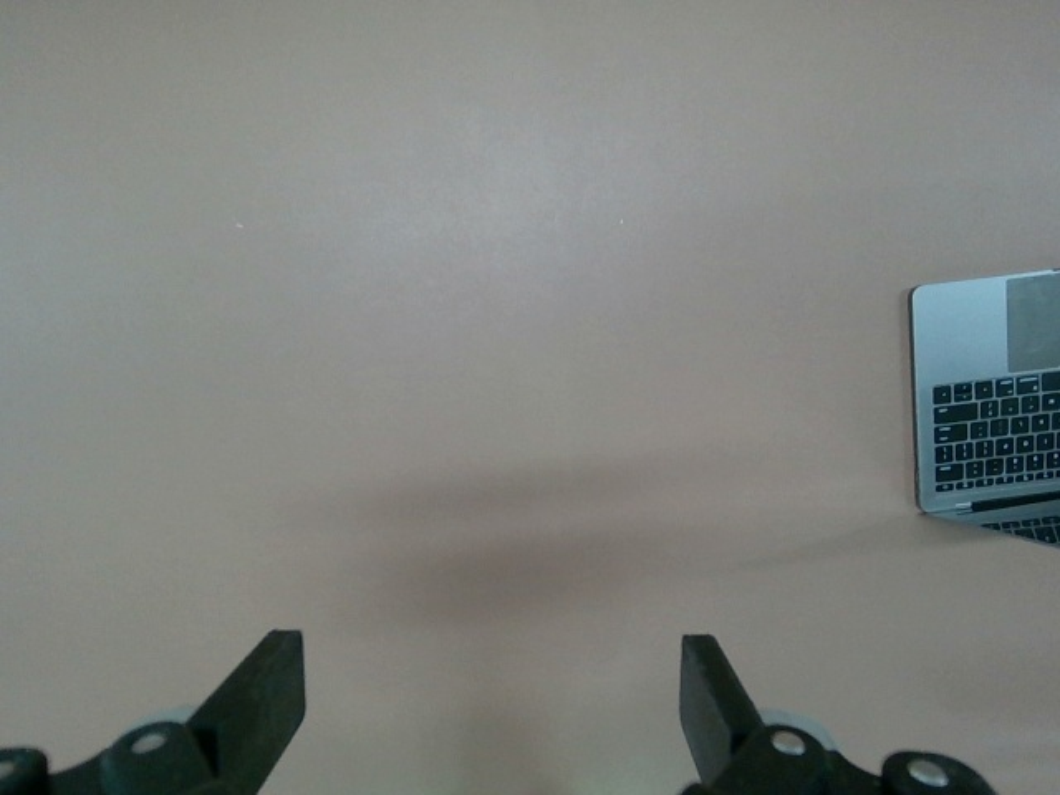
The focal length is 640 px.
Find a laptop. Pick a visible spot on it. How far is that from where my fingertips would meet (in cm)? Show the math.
Where the fingertips would meet: at (494, 647), depth ~ 16.4 cm
Laptop: at (984, 335), depth ~ 57.1 cm
Ahead = object depth - fingertip depth = 57.1 - 16.4 = 40.7 cm
Right of the fingertips ~ 41.4 cm
Down from the fingertips ~ -12.5 cm
Straight-line distance = sqrt(ahead**2 + right**2 + down**2) = sqrt(40.7**2 + 41.4**2 + (-12.5)**2) = 59.4 cm
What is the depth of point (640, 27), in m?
0.534
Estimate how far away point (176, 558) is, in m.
0.588
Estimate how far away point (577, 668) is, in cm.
61.0
